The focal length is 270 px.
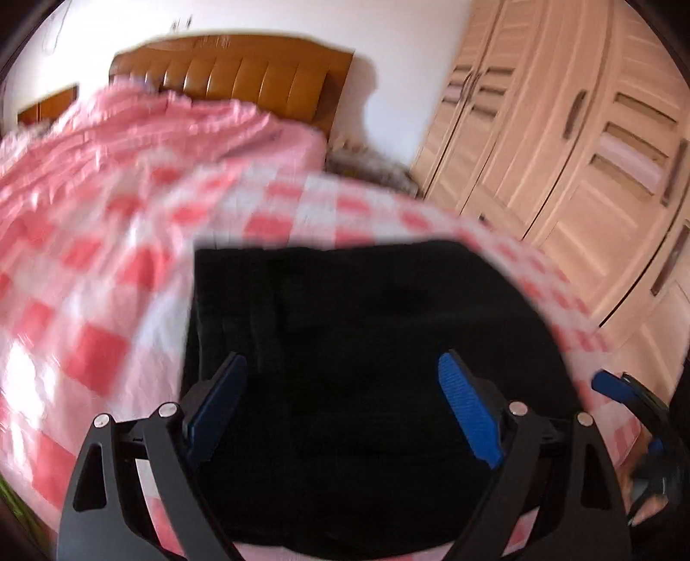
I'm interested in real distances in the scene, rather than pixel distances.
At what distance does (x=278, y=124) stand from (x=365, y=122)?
2.255 ft

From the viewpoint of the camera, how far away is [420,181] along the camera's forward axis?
153.0cm

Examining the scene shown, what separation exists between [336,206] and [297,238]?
0.383ft

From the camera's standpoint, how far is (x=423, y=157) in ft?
4.996

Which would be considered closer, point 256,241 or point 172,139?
point 256,241

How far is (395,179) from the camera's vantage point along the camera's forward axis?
4.544ft

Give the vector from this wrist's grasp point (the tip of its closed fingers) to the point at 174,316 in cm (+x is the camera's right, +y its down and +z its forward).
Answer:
(-14.7, -0.7, 6.6)

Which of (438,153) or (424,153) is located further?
(424,153)

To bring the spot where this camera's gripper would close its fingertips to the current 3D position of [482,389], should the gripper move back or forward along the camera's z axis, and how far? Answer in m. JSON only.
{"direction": "back", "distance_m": 0.051}

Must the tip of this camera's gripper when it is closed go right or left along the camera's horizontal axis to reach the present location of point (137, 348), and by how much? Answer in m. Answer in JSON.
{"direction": "left", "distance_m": 0.167}

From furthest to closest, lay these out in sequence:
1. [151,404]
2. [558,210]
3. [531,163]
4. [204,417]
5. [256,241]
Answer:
[531,163] → [558,210] → [256,241] → [151,404] → [204,417]

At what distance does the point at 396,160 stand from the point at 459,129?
606 mm

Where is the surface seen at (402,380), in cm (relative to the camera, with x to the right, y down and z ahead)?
(3.7, 6.1, 15.8)

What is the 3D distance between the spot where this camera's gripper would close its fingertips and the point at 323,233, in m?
0.235

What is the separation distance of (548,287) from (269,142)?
1.073 meters

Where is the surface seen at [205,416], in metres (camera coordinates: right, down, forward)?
(-0.044, 0.042, 0.069)

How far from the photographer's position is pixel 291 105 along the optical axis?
1.243m

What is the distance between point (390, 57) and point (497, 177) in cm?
107.9

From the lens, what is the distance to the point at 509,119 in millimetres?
759

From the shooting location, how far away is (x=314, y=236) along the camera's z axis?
330mm

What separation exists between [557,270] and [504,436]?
0.742 m

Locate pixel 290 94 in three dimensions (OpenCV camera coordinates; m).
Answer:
(-0.306, -1.068, 1.208)

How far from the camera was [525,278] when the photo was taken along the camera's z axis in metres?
0.440

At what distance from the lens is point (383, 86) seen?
1.327 metres

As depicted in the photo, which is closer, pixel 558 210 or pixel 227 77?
pixel 558 210

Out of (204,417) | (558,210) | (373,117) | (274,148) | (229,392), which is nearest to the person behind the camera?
(204,417)

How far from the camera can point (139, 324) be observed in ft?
0.582
